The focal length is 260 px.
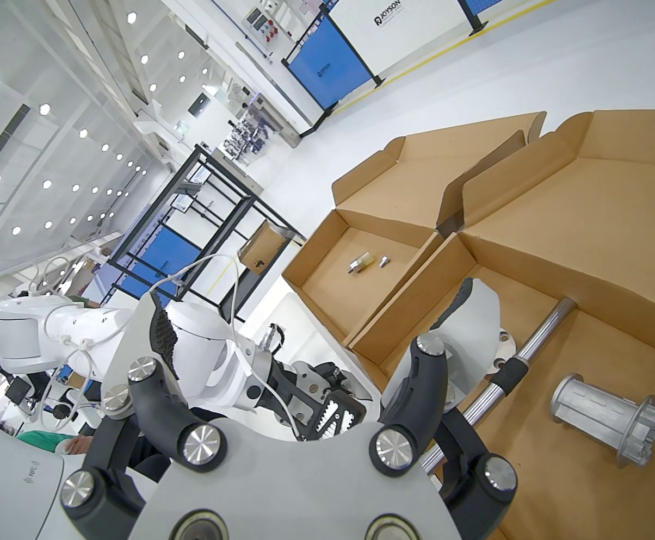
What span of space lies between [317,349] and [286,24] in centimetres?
450.1

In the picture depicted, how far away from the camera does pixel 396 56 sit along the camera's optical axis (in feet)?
9.243

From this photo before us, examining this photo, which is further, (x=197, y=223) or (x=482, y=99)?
(x=197, y=223)

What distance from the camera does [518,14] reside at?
6.022 feet

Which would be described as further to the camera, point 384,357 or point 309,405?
point 384,357

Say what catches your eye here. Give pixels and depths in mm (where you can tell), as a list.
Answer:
- metal rod (525, 352): 259 mm
- ribbed cylinder (600, 418)

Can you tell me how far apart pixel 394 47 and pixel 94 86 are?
407.7 centimetres

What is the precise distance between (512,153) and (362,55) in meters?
3.665

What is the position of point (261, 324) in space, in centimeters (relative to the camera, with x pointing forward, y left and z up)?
(69.8, 18.1, -14.0)

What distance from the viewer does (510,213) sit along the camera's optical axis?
1.067 feet

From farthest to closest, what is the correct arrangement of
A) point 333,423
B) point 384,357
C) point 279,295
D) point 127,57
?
point 127,57, point 279,295, point 384,357, point 333,423

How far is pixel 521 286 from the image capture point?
1.025 ft

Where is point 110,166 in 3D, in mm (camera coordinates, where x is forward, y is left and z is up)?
(4246, 3873, 1862)

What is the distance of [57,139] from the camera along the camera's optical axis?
10.271 feet

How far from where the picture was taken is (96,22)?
2.600 m

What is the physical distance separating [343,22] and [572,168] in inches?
145.36

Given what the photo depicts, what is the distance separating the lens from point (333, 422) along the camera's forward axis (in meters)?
0.238

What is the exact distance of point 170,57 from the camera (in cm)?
397.9
